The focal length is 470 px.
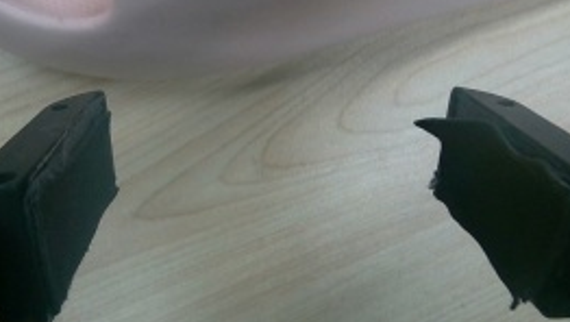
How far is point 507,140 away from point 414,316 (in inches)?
4.13

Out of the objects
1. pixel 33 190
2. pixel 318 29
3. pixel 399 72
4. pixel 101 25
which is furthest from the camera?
pixel 399 72

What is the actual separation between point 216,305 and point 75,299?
48mm

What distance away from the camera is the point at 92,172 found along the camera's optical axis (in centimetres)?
9.5

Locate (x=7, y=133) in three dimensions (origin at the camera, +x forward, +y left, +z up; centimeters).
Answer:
(14.6, 9.0, 0.9)

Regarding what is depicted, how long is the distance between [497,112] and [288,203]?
0.084 metres

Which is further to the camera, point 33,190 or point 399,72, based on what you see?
point 399,72

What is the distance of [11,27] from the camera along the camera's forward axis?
0.120 meters

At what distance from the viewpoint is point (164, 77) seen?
0.145 meters

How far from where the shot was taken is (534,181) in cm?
8.2

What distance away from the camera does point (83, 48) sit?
126 millimetres

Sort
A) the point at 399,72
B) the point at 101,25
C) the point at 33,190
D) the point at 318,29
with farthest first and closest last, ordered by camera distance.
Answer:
the point at 399,72 → the point at 318,29 → the point at 101,25 → the point at 33,190

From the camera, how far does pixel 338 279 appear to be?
170mm

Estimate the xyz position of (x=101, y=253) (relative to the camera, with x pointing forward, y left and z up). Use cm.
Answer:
(15.6, 6.2, -3.1)

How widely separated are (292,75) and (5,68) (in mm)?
94

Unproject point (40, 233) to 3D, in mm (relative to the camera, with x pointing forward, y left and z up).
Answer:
(71, 38, -11)

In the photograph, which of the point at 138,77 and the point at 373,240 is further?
the point at 373,240

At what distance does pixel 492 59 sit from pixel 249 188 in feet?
0.321

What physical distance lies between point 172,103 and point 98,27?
4.0 centimetres

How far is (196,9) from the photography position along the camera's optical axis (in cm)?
11.8

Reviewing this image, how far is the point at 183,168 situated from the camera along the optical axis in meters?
0.157

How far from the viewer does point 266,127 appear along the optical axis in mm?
161

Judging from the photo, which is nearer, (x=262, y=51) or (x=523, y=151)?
(x=523, y=151)
